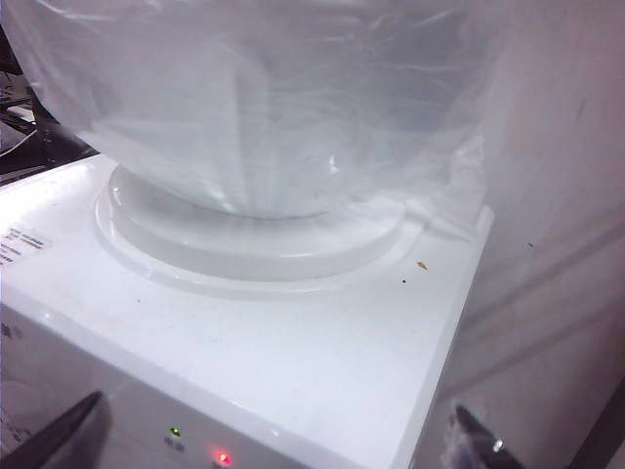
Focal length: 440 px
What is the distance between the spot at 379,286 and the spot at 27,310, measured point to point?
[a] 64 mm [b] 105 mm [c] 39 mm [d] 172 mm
d
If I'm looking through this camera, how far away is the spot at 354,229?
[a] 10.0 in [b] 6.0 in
a
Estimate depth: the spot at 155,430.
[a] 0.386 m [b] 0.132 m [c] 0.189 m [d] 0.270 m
c
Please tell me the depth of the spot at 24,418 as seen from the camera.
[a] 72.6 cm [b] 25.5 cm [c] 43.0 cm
b
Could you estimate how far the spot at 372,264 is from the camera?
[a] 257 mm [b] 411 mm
a
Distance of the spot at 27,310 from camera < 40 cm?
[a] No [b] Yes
b
